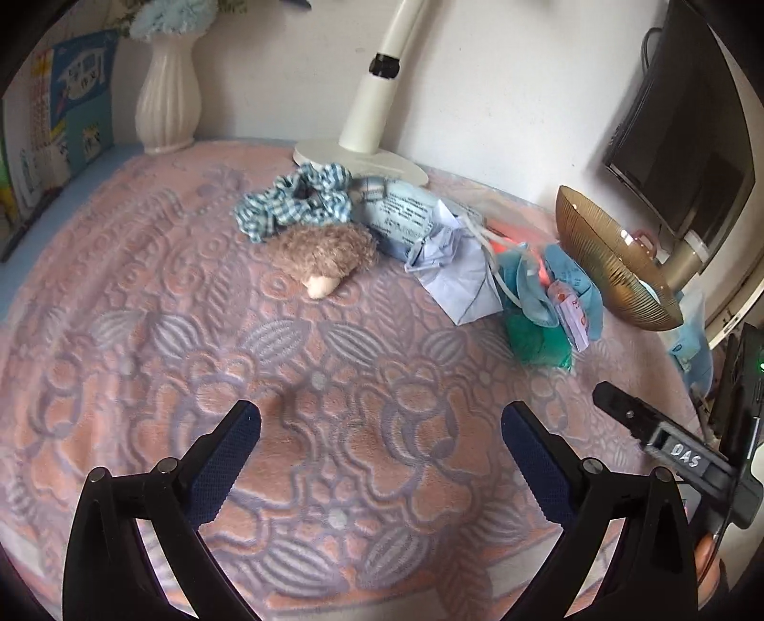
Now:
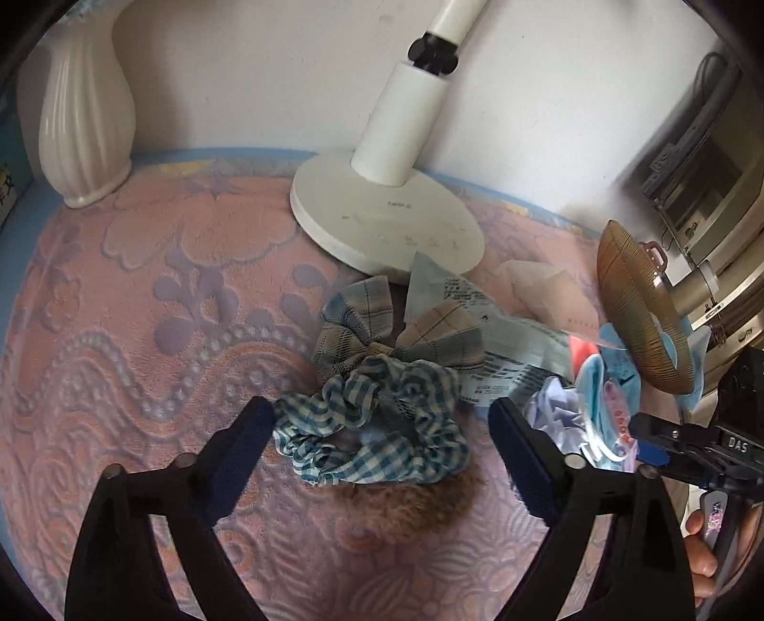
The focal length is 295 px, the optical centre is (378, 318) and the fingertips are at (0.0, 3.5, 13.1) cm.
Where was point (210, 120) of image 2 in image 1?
[248, 117]
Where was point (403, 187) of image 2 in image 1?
[374, 155]
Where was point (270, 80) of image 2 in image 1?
[288, 92]
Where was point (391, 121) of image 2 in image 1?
[360, 110]
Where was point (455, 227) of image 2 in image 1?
[408, 173]
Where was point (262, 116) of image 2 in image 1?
[282, 115]
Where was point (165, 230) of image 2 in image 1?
[214, 158]
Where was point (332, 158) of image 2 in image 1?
[326, 140]
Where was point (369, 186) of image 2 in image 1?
[347, 151]
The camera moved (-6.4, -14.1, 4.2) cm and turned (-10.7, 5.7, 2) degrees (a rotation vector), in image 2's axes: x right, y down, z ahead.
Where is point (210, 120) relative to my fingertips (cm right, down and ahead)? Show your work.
Match in image 1: (248, 117)
Lens distortion: too large to triangulate
Depth ≈ 18.7 cm
Right of the camera ≈ -15.1 cm
Down from the camera ≈ -17.9 cm
Offset = (right, down, depth) - fingertips = (-15.1, -17.9, 18.7) - (0.0, 3.5, 13.1) = (-15.1, -21.4, 5.6) cm
Would closing now pinch that exact spot? no
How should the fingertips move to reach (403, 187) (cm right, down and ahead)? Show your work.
Match in image 1: (374, 155)
Lens distortion: too large to triangulate
Depth ≈ 22.8 cm
Right of the camera ≈ 2.1 cm
Down from the camera ≈ -11.0 cm
Offset = (right, down, depth) - fingertips = (2.1, -11.0, 22.8) - (0.0, 3.5, 13.1) = (2.1, -14.5, 9.7) cm
Would closing now pinch that exact spot? no
